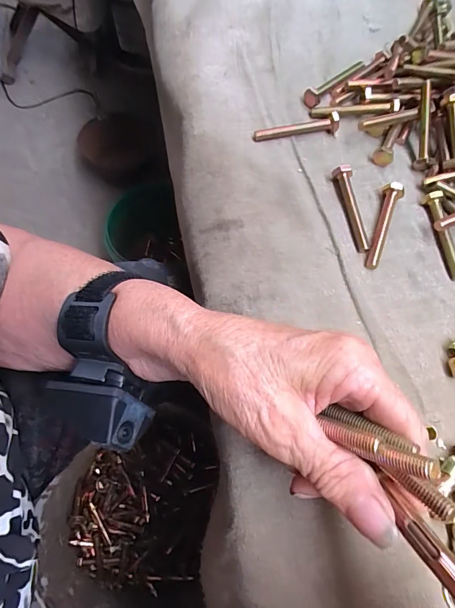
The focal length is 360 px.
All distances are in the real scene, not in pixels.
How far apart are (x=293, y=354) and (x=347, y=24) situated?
1.092 ft

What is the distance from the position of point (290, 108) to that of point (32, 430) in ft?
1.110

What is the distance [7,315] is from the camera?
0.235 m

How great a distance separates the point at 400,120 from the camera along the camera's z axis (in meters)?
0.279

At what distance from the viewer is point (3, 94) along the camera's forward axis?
3.193 feet

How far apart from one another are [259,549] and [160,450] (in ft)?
1.179

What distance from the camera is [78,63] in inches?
38.84

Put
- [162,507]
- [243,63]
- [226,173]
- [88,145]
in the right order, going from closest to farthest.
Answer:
[226,173] < [243,63] < [162,507] < [88,145]

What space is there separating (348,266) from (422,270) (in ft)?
0.170

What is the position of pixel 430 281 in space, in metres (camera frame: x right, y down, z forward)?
(0.135, -0.015, 0.242)

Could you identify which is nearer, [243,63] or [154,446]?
[243,63]

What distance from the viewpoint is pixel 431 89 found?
276mm

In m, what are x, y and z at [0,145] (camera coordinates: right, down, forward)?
(-0.572, -0.399, 0.915)

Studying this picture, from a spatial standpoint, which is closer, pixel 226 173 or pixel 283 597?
pixel 283 597

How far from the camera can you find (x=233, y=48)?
315 mm

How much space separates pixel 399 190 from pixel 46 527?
0.533 m

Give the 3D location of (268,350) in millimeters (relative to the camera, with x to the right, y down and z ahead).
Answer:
(17, 19, 150)

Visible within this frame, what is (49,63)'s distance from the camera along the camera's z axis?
102.1cm

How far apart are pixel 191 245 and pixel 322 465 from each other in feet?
0.573

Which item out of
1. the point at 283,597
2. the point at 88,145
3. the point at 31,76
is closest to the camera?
the point at 283,597

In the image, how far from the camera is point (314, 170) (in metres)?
0.274

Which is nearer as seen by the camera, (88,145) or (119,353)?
(119,353)

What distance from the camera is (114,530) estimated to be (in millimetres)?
498
